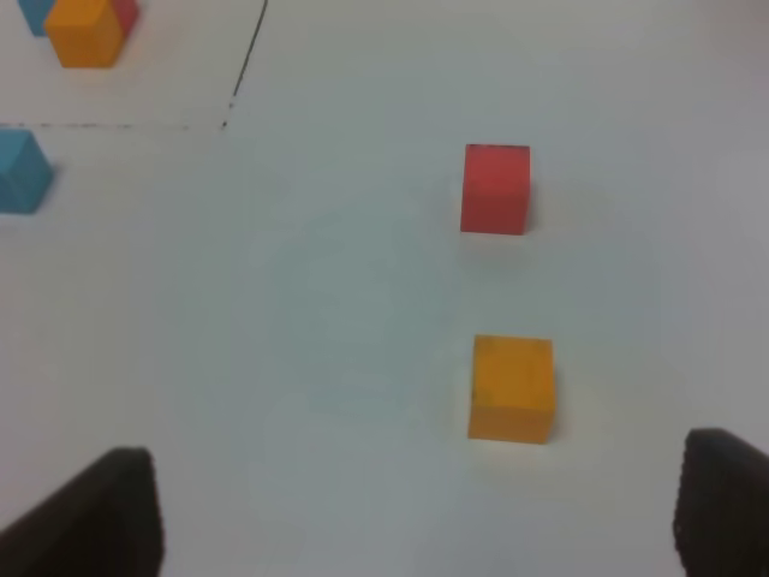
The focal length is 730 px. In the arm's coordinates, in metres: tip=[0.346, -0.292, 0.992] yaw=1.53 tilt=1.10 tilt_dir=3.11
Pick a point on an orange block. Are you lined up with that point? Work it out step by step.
Orange block: pixel (513, 375)
Going straight down, the gripper lands: below the image
Offset right in the image ≈ 0.066 m
Offset up in the image ≈ 0.145 m
Image right, in the arm's axes = (cos(yaw), sin(yaw)) = (cos(1.53), sin(1.53)) = (0.041, 0.999)
Image up, in the arm's axes = (-sin(yaw), cos(yaw)) = (-0.999, 0.041)
Move = offset right * image right + offset up * image up = 0.066 * (0.041, 0.999) + 0.145 * (-0.999, 0.041) = (-0.142, 0.072) m
Target = tip + move = (0.346, -0.292) + (-0.142, 0.072) = (0.204, -0.220) m
Length of the move = sqrt((-0.142)^2 + 0.072^2) = 0.159 m
Lined up (within 0.02 m)? 0.159 >= 0.02, so no
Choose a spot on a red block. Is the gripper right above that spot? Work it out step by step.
Red block: pixel (498, 171)
Going straight down, the gripper lands: below the image
Offset right in the image ≈ 0.073 m
Offset up in the image ≈ 0.286 m
Image right, in the arm's axes = (cos(yaw), sin(yaw)) = (cos(1.53), sin(1.53)) = (0.041, 0.999)
Image up, in the arm's axes = (-sin(yaw), cos(yaw)) = (-0.999, 0.041)
Move = offset right * image right + offset up * image up = 0.073 * (0.041, 0.999) + 0.286 * (-0.999, 0.041) = (-0.283, 0.085) m
Target = tip + move = (0.346, -0.292) + (-0.283, 0.085) = (0.063, -0.207) m
Length of the move = sqrt((-0.283)^2 + 0.085^2) = 0.295 m
Lined up (within 0.02 m)? 0.295 >= 0.02, so no
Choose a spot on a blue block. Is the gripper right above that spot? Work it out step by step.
Blue block: pixel (25, 168)
Going straight down, the gripper lands: below the image
Offset right in the image ≈ -0.226 m
Offset up in the image ≈ 0.318 m
Image right, in the arm's axes = (cos(yaw), sin(yaw)) = (cos(1.53), sin(1.53)) = (0.041, 0.999)
Image up, in the arm's axes = (-sin(yaw), cos(yaw)) = (-0.999, 0.041)
Move = offset right * image right + offset up * image up = -0.226 * (0.041, 0.999) + 0.318 * (-0.999, 0.041) = (-0.327, -0.213) m
Target = tip + move = (0.346, -0.292) + (-0.327, -0.213) = (0.019, -0.505) m
Length of the move = sqrt((-0.327)^2 + (-0.213)^2) = 0.390 m
Lined up (within 0.02 m)? 0.390 >= 0.02, so no
